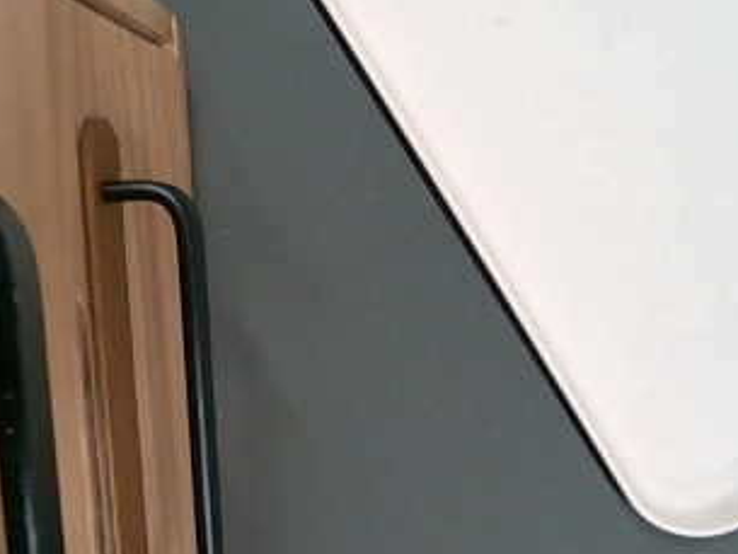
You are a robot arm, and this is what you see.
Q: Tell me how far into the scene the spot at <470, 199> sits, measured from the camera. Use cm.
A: approximately 42.7 centimeters
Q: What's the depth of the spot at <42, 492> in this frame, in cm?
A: approximately 17.1 centimeters
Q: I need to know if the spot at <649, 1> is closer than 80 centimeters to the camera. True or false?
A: true
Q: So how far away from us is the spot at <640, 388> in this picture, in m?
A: approximately 0.428 meters
